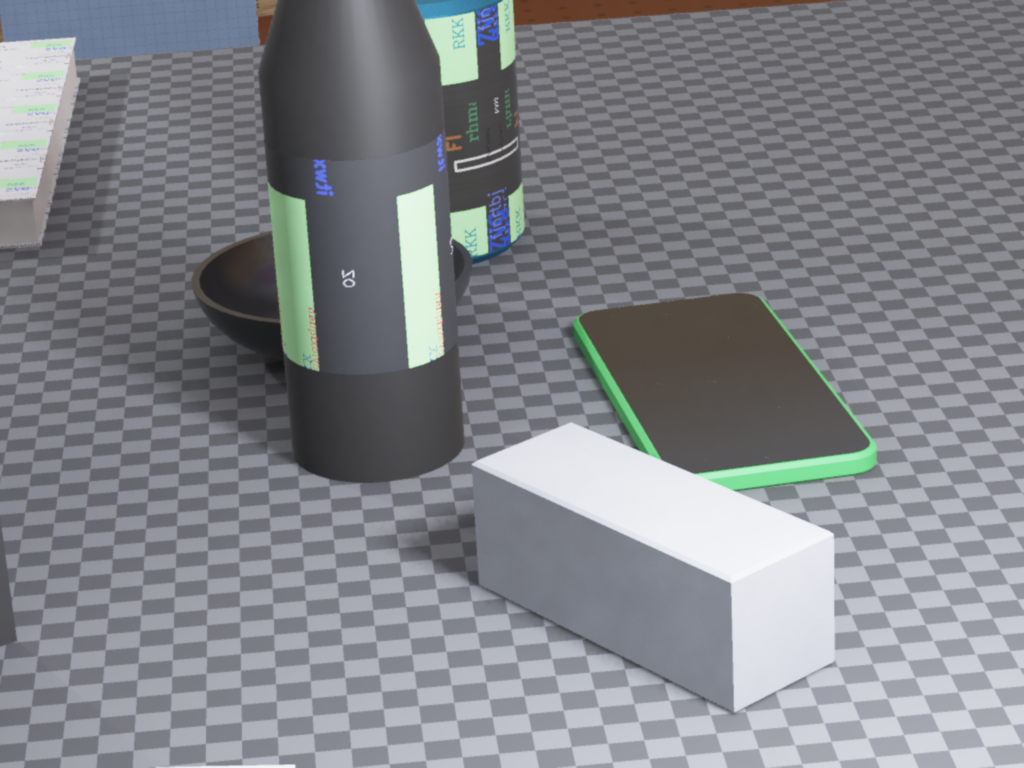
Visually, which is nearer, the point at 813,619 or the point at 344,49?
the point at 813,619

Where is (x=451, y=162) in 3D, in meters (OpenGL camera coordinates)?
(-0.024, 0.087, -1.110)

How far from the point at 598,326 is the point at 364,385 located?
13.8 centimetres

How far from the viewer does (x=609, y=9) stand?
4403mm

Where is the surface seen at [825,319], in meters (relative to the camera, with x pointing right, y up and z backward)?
(0.119, 0.024, -1.062)

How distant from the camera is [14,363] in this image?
1063 millimetres

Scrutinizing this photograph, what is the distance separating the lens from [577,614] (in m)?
0.840

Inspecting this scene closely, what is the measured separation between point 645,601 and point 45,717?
177 mm

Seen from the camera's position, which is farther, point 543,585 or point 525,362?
point 525,362

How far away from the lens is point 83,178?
4.125 feet

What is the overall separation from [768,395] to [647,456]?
0.134 m

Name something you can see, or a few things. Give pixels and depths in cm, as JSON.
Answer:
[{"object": "block", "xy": [656, 564], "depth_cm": 80.3}]

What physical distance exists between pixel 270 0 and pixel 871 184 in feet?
10.995

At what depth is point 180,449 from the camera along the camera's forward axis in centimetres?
98.3

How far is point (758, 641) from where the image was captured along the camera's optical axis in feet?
2.606

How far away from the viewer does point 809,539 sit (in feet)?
2.621

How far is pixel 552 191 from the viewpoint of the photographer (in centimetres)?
120.9

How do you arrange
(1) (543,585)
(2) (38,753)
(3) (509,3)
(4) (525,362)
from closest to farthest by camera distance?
1. (2) (38,753)
2. (1) (543,585)
3. (4) (525,362)
4. (3) (509,3)
